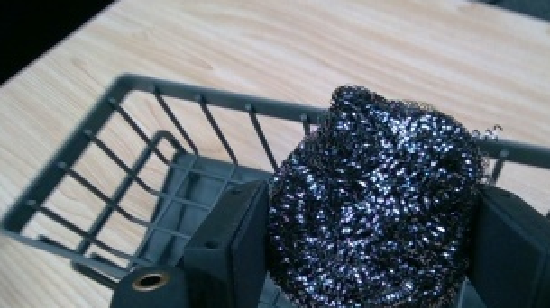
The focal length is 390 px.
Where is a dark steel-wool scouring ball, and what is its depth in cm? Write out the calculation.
Pixel: (379, 179)
Endpoints: (274, 176), (467, 248)
Size in the image = √((467 - 274)² + (248 - 176)²) = 206 px
Actual size ≈ 5.1 cm
Depth = focal length × actual size / size in the image = 390 × 5.1 / 206 = 9.7 cm
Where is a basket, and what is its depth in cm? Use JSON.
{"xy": [172, 141], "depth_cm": 23.5}
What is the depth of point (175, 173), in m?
0.233
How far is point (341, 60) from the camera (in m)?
0.324
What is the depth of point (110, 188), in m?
0.288
